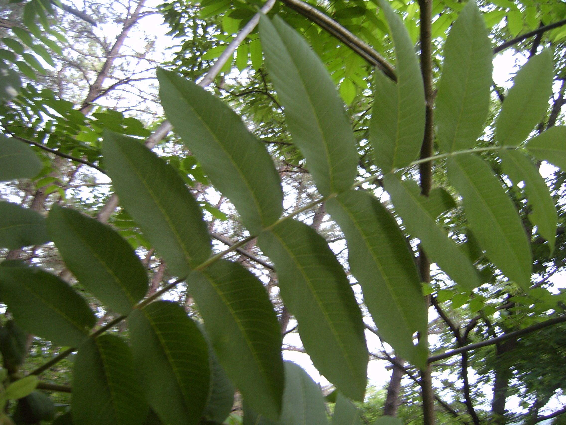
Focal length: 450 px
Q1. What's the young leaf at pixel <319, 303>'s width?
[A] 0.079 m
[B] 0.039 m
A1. [B] 0.039 m

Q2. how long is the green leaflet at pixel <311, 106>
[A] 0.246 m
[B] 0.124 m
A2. [B] 0.124 m

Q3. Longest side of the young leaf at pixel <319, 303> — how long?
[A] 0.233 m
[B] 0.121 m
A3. [B] 0.121 m

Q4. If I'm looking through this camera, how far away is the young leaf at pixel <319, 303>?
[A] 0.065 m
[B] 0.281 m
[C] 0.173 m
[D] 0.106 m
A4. [B] 0.281 m

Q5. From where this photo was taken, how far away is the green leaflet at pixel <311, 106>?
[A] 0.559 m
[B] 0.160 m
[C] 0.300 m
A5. [C] 0.300 m

